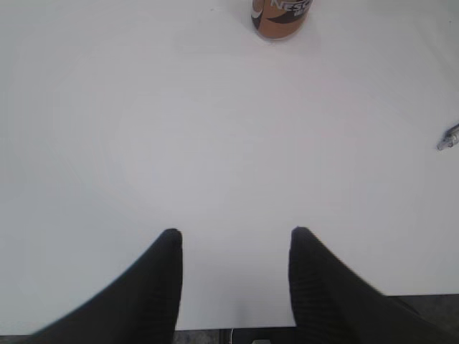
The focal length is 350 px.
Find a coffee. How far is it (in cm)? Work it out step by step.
Location: (281, 12)
Endpoints: (252, 20), (304, 20)
Size in the image = 304 - 252 = 52 px
Physical size ≈ 5.3 cm
Distance = focal length × physical size / size in the image = 350 × 5.3 / 52 = 35.7 cm
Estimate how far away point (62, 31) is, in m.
0.370
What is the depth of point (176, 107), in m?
0.359
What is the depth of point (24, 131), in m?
0.347
